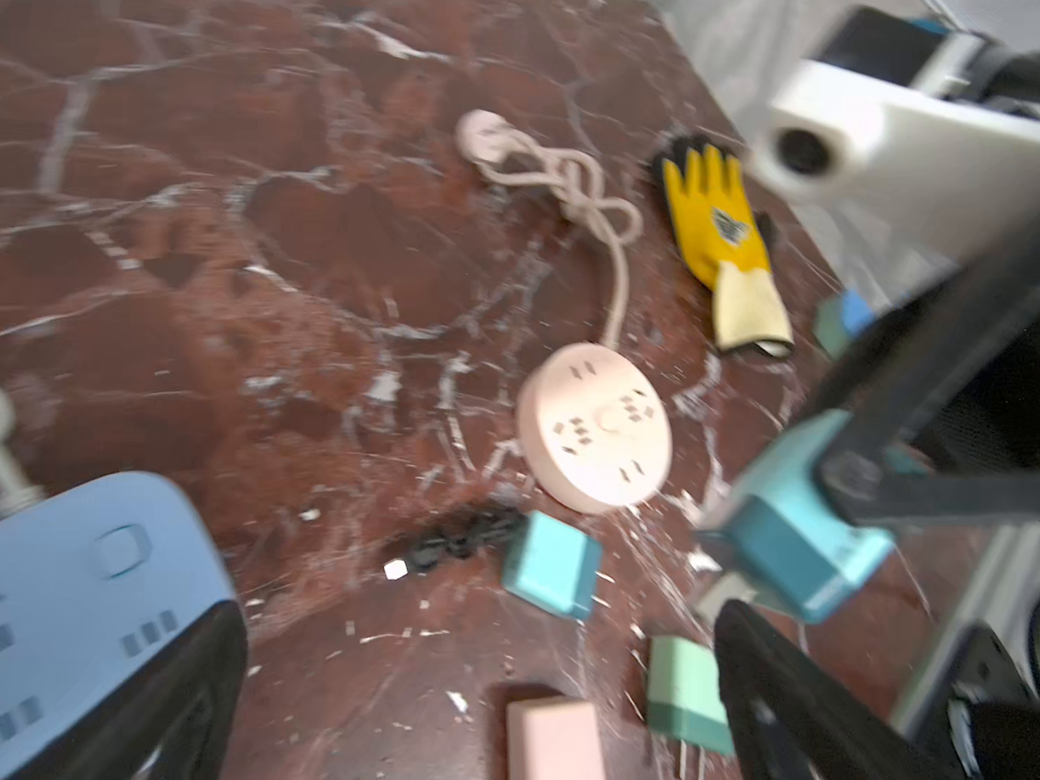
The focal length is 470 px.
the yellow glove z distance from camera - 43.7 cm
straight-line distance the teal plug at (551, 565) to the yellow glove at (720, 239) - 33.2 cm
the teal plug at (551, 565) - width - 5.0 cm
